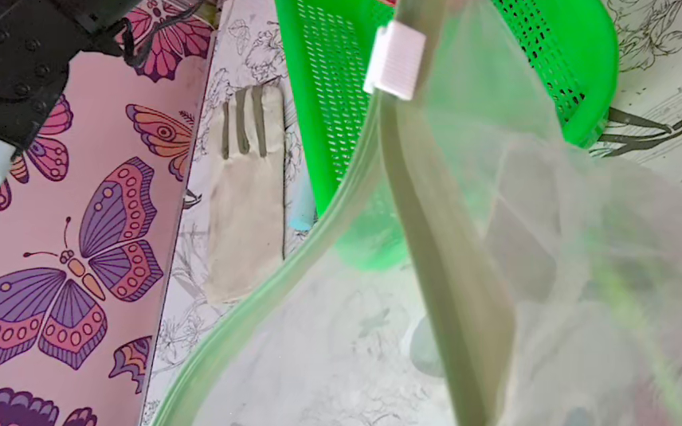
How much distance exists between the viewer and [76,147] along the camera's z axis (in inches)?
31.82

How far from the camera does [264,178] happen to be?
0.677 m

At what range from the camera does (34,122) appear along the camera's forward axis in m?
0.342

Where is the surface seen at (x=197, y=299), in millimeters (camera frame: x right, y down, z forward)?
(-166, 96, 738)

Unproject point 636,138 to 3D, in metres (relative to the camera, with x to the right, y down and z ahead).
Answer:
(0.224, -0.052, 0.366)

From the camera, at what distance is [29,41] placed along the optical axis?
0.330 metres

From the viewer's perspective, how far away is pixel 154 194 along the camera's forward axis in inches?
34.54

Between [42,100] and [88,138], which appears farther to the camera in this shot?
[88,138]

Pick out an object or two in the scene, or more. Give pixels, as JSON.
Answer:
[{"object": "open zip-top bag", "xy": [609, 255]}]

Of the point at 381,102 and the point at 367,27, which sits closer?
the point at 381,102

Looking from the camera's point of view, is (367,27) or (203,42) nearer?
(367,27)

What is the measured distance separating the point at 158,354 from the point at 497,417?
739mm

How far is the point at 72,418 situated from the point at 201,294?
230mm

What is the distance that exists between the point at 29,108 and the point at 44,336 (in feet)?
1.698

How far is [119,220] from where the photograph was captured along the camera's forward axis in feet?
2.771

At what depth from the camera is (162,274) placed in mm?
882

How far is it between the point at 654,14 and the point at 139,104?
2.371 ft

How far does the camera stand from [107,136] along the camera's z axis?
0.833 meters
